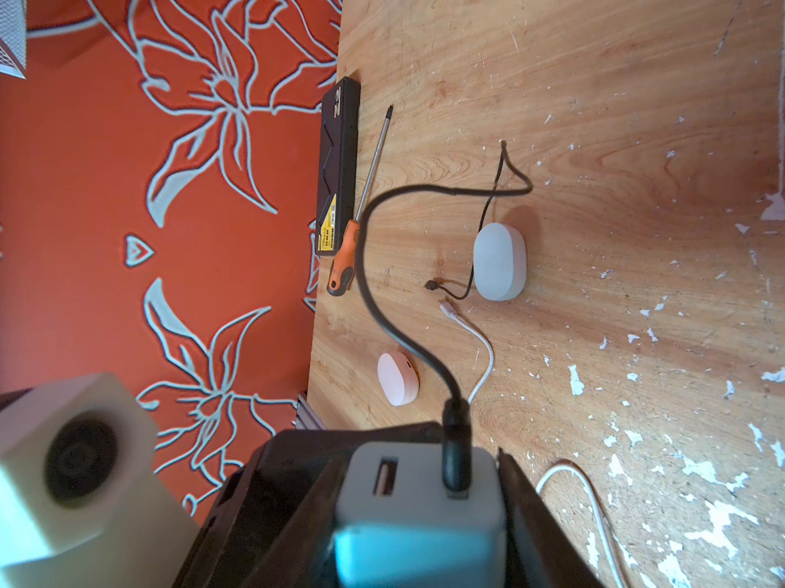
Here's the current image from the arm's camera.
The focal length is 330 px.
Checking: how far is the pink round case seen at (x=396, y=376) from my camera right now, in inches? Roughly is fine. 14 in
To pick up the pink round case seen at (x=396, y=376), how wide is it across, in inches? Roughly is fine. 2 in
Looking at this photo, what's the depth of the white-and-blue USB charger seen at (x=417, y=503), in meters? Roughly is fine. 0.07 m
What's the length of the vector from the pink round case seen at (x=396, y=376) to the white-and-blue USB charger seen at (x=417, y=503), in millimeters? 296 mm
